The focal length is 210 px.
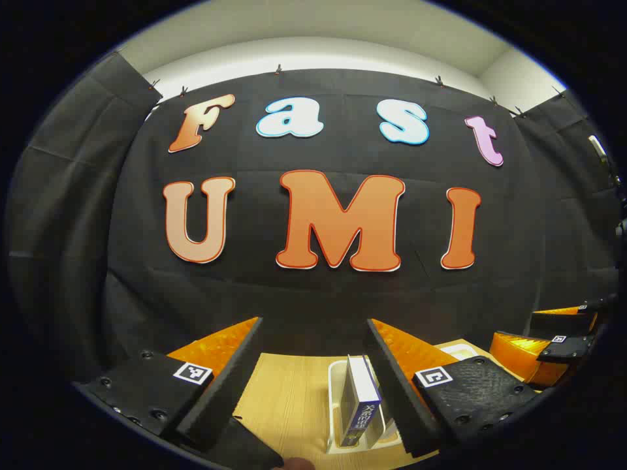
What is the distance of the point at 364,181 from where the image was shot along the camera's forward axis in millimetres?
618

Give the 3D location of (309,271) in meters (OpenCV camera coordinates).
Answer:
(-0.011, 0.130, 0.641)

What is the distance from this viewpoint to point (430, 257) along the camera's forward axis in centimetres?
62.1

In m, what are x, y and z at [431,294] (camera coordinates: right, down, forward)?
(0.421, 0.240, 0.634)

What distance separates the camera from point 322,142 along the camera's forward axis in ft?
2.07

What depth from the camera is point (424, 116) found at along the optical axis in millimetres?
572

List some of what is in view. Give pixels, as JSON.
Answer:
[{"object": "blue-spined book", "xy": [360, 405]}]

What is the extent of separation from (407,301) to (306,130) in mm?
746

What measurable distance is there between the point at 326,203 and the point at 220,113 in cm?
62.1

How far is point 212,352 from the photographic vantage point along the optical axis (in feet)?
0.28

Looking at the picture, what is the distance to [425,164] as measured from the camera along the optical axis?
59.0 cm

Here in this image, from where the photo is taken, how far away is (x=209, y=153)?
0.66 m

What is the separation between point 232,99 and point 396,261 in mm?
964

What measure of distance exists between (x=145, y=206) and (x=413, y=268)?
3.495 ft

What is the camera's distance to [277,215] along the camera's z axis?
0.65 metres
